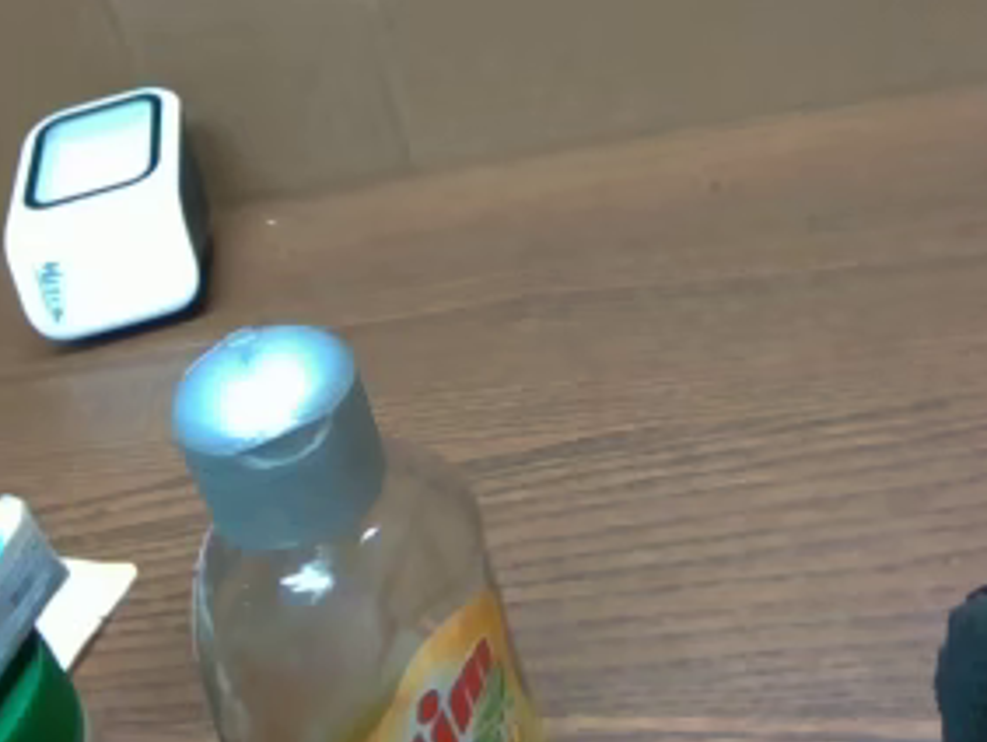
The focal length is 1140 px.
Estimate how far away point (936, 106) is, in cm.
56.1
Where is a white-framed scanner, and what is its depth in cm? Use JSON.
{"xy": [110, 197], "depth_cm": 55.6}
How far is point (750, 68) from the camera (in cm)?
59.3
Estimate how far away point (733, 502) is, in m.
0.358
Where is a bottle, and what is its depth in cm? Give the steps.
Pixel: (351, 631)
Opposite edges: (198, 655), (489, 567)
Span in pixels = √((489 - 198)² + (655 - 567)²) = 304 px
Actual span ≈ 5.3 cm
Depth = focal length · actual span / span in pixels = 1140 · 5.3 / 304 = 19.9 cm
